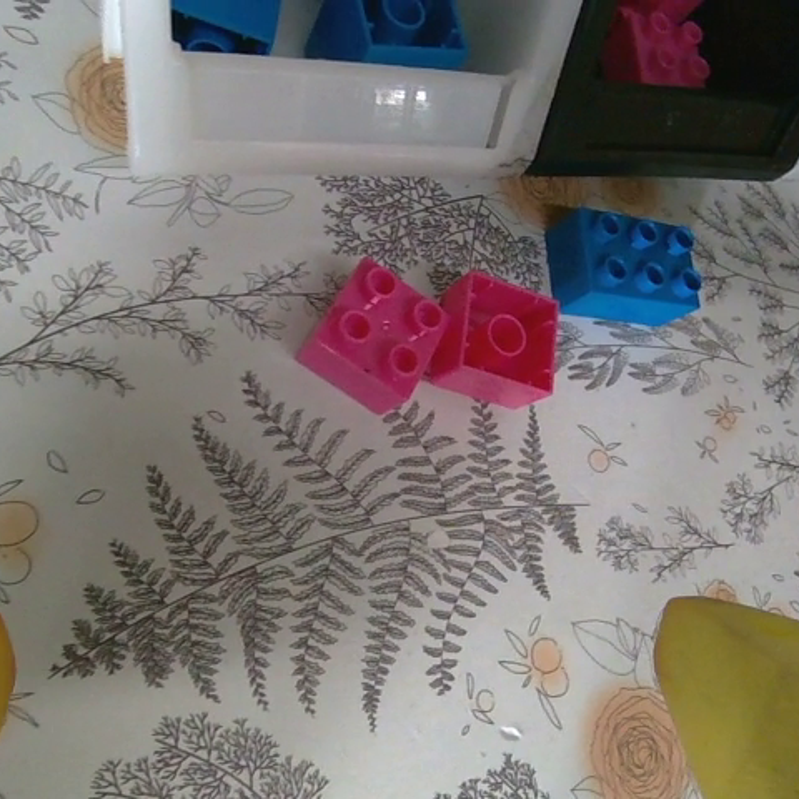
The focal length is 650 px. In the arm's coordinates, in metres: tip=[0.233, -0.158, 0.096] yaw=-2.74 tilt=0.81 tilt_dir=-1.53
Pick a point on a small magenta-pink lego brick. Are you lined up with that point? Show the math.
Small magenta-pink lego brick: pixel (372, 348)
Going straight down, the gripper lands at: (222, 621)
Gap right in the image: about 0.035 m
Gap up in the image: about 0.071 m
Image right, in the arm's axes = (cos(yaw), sin(yaw)) = (cos(-2.74), sin(-2.74)) = (-0.920, -0.391)
Image up, in the arm's axes = (-sin(yaw), cos(yaw)) = (0.391, -0.920)
Move = gap right * image right + gap up * image up = 0.035 * (-0.920, -0.391) + 0.071 * (0.391, -0.920) = (-0.004, -0.079) m
Goal = tip + move = (0.233, -0.158) + (-0.004, -0.079) = (0.229, -0.237) m
Length of the move = sqrt((-0.004)^2 + (-0.079)^2) = 0.079 m
Lined up (within 0.02 m)? 0.079 >= 0.02, so no
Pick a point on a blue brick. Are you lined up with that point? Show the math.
Blue brick: pixel (620, 267)
Going straight down, the gripper lands at: (222, 621)
Gap right in the image: about 0.123 m
Gap up in the image: about 0.108 m
Image right, in the arm's axes = (cos(yaw), sin(yaw)) = (cos(-2.74), sin(-2.74)) = (-0.920, -0.391)
Image up, in the arm's axes = (-sin(yaw), cos(yaw)) = (0.391, -0.920)
Move = gap right * image right + gap up * image up = 0.123 * (-0.920, -0.391) + 0.108 * (0.391, -0.920) = (-0.071, -0.147) m
Goal = tip + move = (0.233, -0.158) + (-0.071, -0.147) = (0.162, -0.305) m
Length of the move = sqrt((-0.071)^2 + (-0.147)^2) = 0.163 m
Lined up (within 0.02 m)? 0.163 >= 0.02, so no
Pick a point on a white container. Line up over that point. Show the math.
White container: pixel (208, 112)
Going straight down, the gripper lands at: (222, 621)
Gap right in the image: about -0.015 m
Gap up in the image: about 0.120 m
Image right, in the arm's axes = (cos(yaw), sin(yaw)) = (cos(-2.74), sin(-2.74)) = (-0.920, -0.391)
Image up, in the arm's axes = (-sin(yaw), cos(yaw)) = (0.391, -0.920)
Move = gap right * image right + gap up * image up = -0.015 * (-0.920, -0.391) + 0.120 * (0.391, -0.920) = (0.061, -0.105) m
Goal = tip + move = (0.233, -0.158) + (0.061, -0.105) = (0.294, -0.263) m
Length of the move = sqrt(0.061^2 + (-0.105)^2) = 0.121 m
Lined up before the move (within 0.02 m)? 0.121 >= 0.02, so no
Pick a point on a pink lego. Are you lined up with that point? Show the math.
Pink lego: pixel (653, 50)
Going straight down, the gripper lands at: (222, 621)
Gap right in the image: about 0.153 m
Gap up in the image: about 0.204 m
Image right, in the arm's axes = (cos(yaw), sin(yaw)) = (cos(-2.74), sin(-2.74)) = (-0.920, -0.391)
Image up, in the arm's axes = (-sin(yaw), cos(yaw)) = (0.391, -0.920)
Move = gap right * image right + gap up * image up = 0.153 * (-0.920, -0.391) + 0.204 * (0.391, -0.920) = (-0.061, -0.248) m
Goal = tip + move = (0.233, -0.158) + (-0.061, -0.248) = (0.172, -0.406) m
Length of the move = sqrt((-0.061)^2 + (-0.248)^2) = 0.255 m
Lined up (within 0.02 m)? 0.255 >= 0.02, so no
